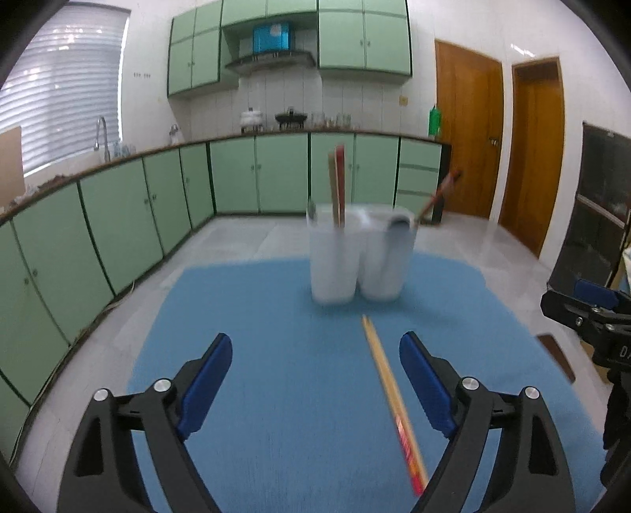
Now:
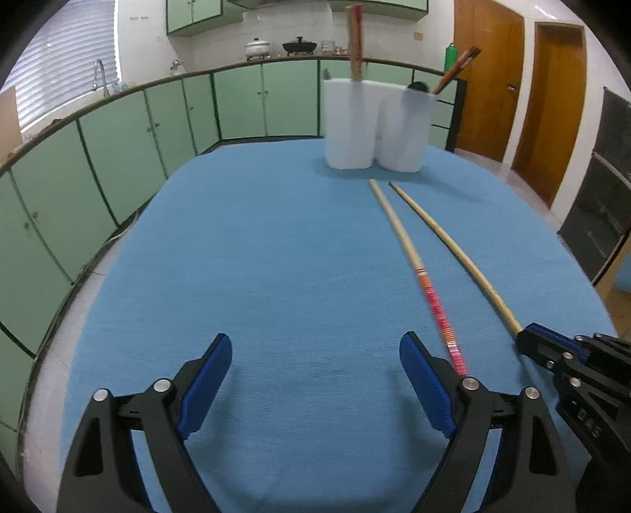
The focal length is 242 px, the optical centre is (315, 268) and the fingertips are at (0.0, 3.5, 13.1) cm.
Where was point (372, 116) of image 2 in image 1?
[354, 261]
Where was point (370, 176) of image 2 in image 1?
[352, 311]
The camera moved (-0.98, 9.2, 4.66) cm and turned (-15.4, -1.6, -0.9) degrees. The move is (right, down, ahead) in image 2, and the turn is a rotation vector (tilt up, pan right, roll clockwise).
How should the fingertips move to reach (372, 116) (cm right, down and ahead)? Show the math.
In image 1: (354, 261)
Lens distortion: too large to triangulate
Estimated depth ≈ 25.1 cm
Right of the camera ≈ 7.1 cm
Down from the camera ≈ -18.7 cm
From the fingertips = (right, down, depth) − fingertips = (7.1, -18.7, 25.1) − (0.0, 3.5, 13.1) = (7.1, -22.2, 12.0) cm
Would the fingertips close on that exact spot? no
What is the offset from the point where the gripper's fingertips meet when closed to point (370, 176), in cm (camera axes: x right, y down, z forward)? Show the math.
In image 1: (352, 311)
Lens distortion: too large to triangulate
Estimated depth ≈ 29.3 cm
Right of the camera ≈ 7.2 cm
Down from the camera ≈ -11.8 cm
From the fingertips = (right, down, depth) − fingertips = (7.2, -11.8, 29.3) − (0.0, 3.5, 13.1) = (7.2, -15.3, 16.2) cm
Would the fingertips close on that exact spot? no
